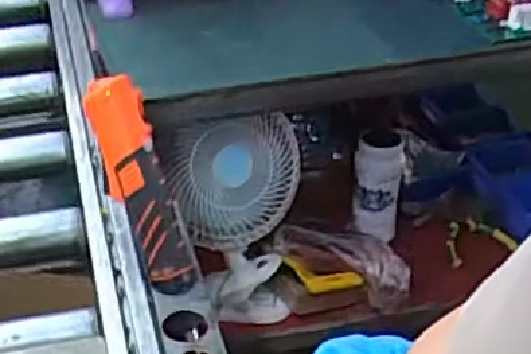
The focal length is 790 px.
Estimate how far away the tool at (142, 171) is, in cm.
69.9
